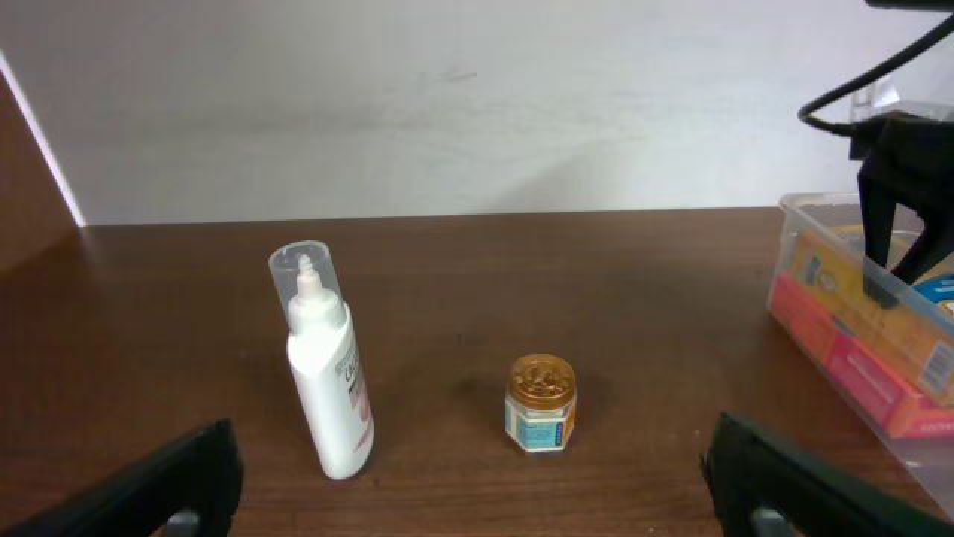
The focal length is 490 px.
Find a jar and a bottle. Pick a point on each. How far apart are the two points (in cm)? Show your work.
Jar: pixel (541, 388), depth ≈ 28.2 cm
Bottle: pixel (322, 349), depth ≈ 24.0 cm
Difference in the image plane ≈ 11.8 cm
Depth difference = 28.2 - 24.0 = 4.2 cm
Distance = √(difference in the image plane² + depth difference²) = √(11.8² + 4.2²) = 12.5 cm
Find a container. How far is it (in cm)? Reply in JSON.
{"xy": [875, 348], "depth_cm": 30.1}
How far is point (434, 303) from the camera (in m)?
0.45
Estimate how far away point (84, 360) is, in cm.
40.0
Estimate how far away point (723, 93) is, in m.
0.55
